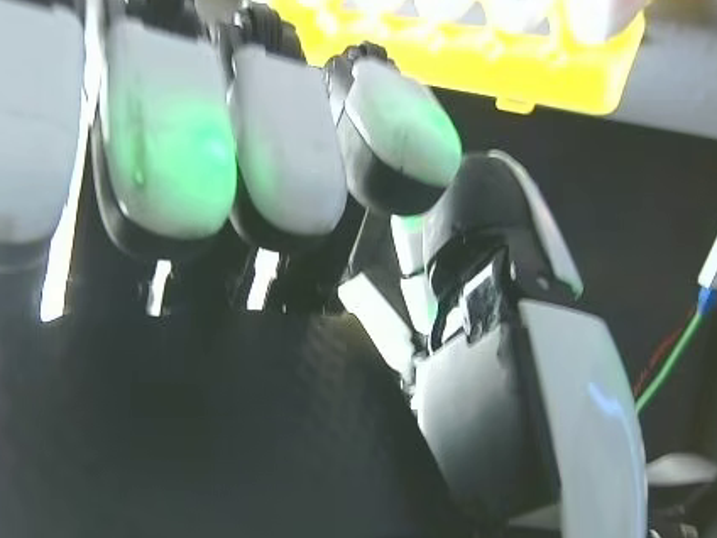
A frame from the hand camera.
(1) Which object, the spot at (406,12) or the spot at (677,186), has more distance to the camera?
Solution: The spot at (677,186)
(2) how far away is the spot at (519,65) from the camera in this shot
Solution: Around 0.400 meters
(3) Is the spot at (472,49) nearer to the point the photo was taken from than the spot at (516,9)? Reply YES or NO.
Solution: NO
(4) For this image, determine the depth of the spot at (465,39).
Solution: Around 0.408 meters
